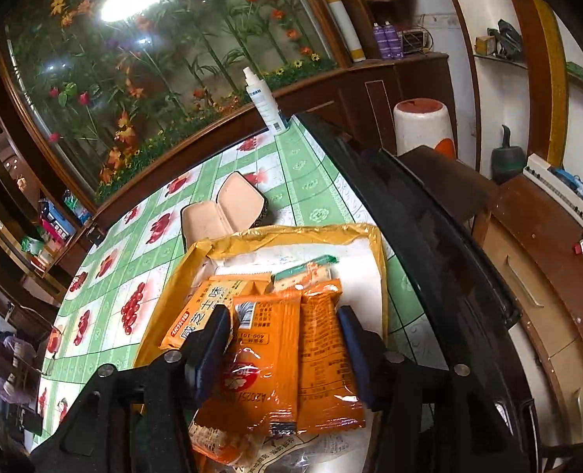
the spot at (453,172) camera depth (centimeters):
62.1
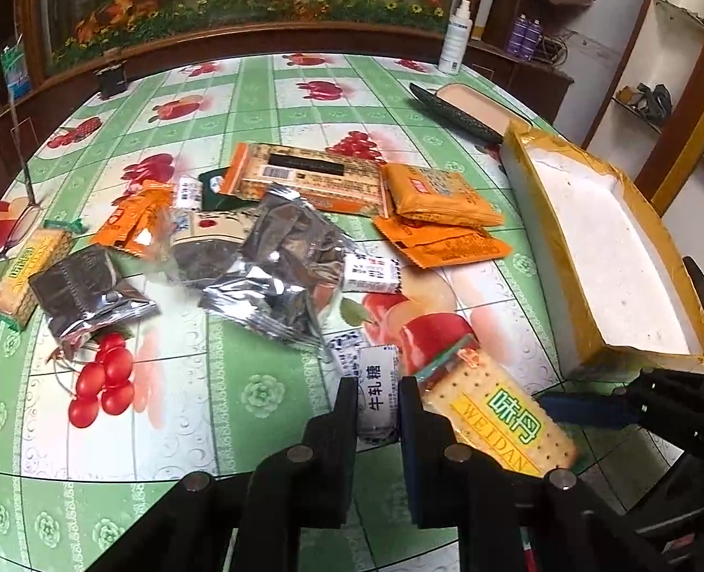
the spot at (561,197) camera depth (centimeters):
31.9
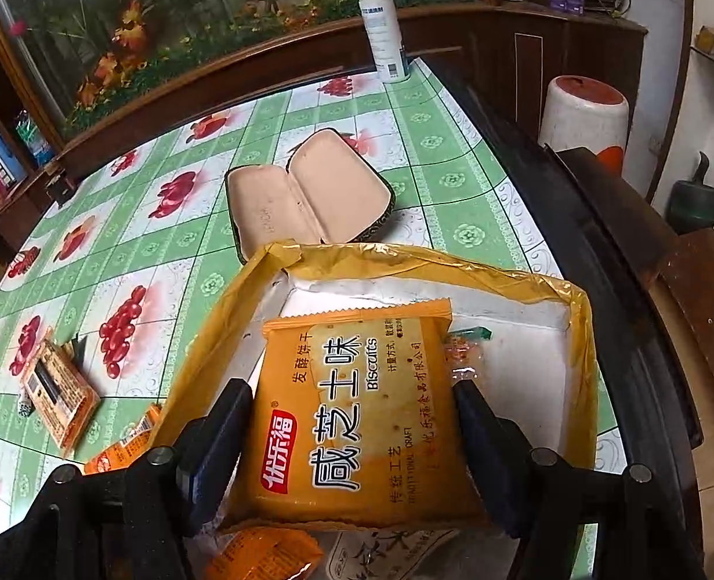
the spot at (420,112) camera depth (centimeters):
37.5
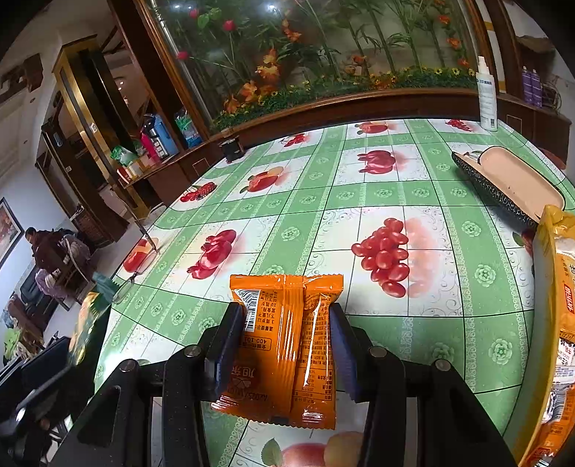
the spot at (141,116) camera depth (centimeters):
151.6
